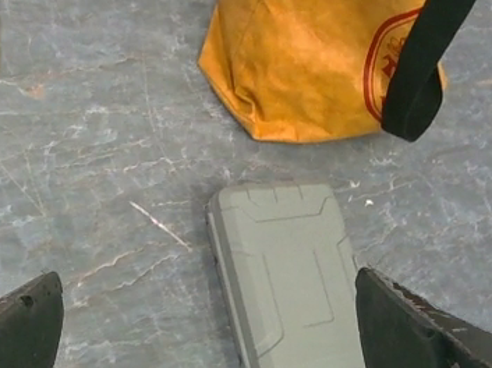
Operator: Does the moulded grey plastic case near <283, 253> appear on the left or right relative to the tool tip? Answer in a sentence.
Robot: That's right.
Operator: Determine the axial distance between the fingertips and the moulded grey plastic case near <283, 253>. (in centimeters) Tell me briefly.
Robot: 19.6 centimetres along the approach axis.
